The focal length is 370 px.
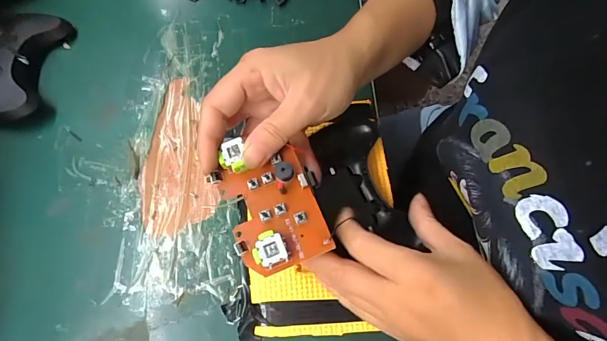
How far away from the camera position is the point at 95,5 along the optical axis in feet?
1.336

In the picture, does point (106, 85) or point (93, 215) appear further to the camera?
point (106, 85)

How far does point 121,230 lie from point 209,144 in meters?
0.142

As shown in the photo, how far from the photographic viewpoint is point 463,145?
0.260 m

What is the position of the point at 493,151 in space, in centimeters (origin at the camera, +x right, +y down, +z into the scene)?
(11.9, -1.2, 22.9)

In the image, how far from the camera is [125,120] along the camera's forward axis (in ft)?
1.145

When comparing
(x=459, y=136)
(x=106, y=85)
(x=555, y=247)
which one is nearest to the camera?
(x=555, y=247)

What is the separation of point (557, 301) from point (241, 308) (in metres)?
0.212

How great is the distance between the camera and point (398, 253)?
0.729 ft

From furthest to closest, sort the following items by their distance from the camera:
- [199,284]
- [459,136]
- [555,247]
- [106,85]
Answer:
[106,85] → [199,284] → [459,136] → [555,247]

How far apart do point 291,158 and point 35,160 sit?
249 mm

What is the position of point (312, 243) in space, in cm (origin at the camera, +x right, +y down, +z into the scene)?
(0.6, 4.5, 22.3)

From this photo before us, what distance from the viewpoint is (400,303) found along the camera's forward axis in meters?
0.219

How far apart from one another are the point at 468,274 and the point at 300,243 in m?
0.102

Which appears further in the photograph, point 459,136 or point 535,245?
point 459,136

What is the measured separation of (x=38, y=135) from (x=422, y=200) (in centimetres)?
34.4

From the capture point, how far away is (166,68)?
36.9 cm

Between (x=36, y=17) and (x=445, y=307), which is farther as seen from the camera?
(x=36, y=17)

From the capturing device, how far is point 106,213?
0.317 metres

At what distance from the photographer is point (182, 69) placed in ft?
1.210

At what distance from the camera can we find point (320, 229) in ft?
0.740

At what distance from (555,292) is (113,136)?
0.361 m

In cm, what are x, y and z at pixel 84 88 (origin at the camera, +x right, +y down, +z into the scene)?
(-21.6, -8.1, 36.1)
